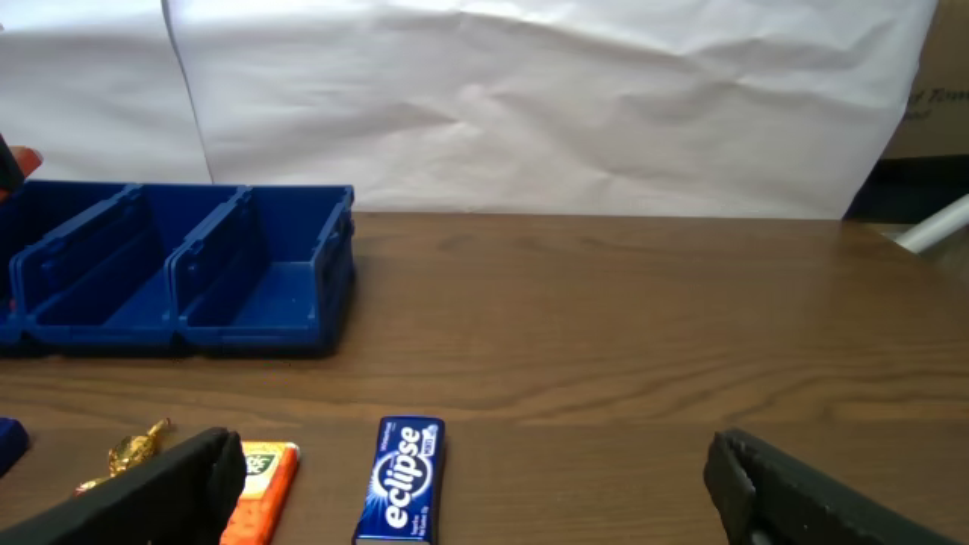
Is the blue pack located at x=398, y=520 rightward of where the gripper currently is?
no
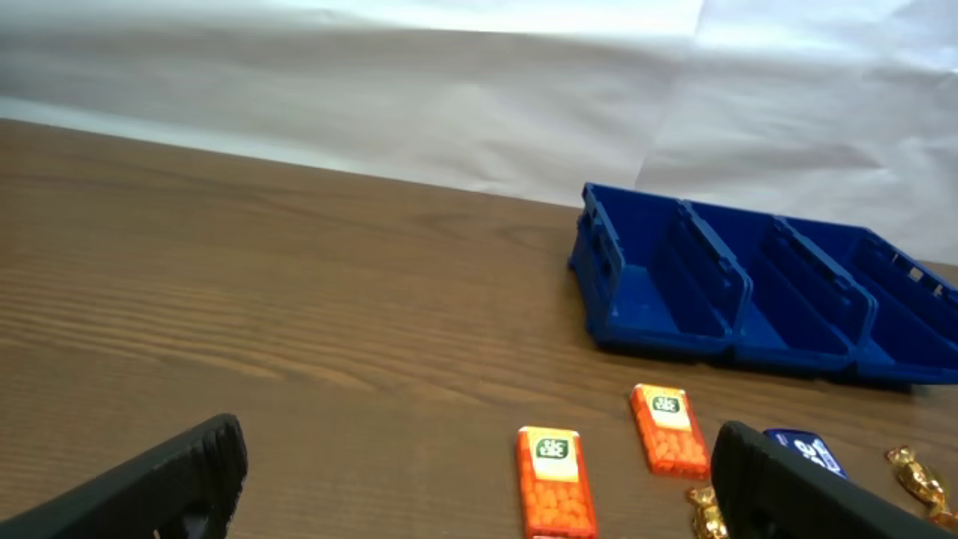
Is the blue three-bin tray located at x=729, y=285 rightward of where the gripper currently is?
yes
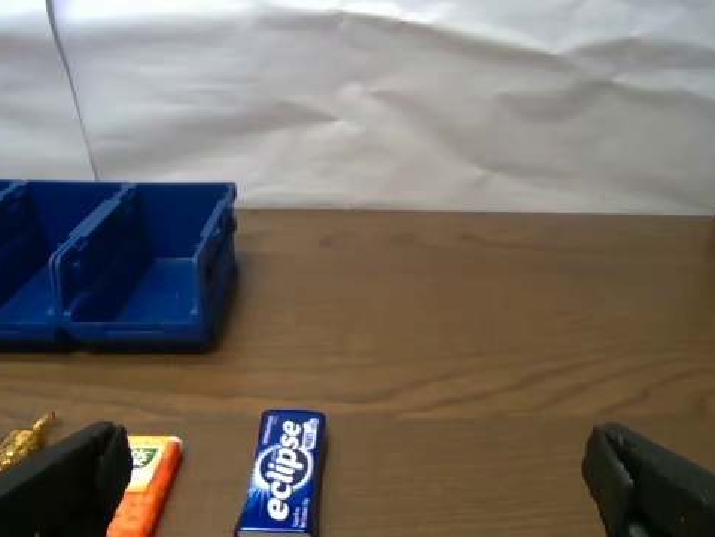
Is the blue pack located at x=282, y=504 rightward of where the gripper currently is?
no
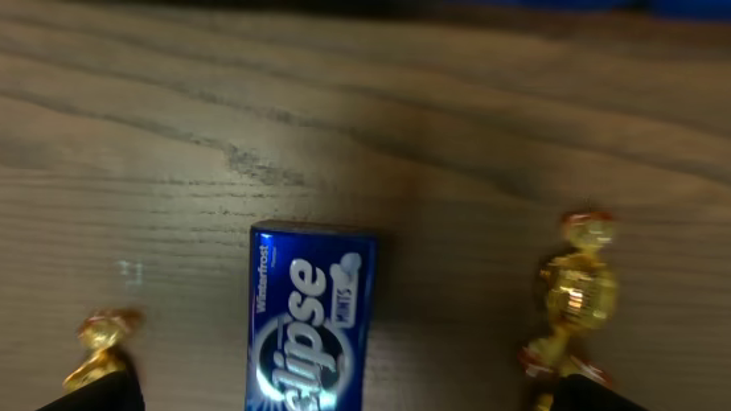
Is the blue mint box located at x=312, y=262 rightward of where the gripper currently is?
no
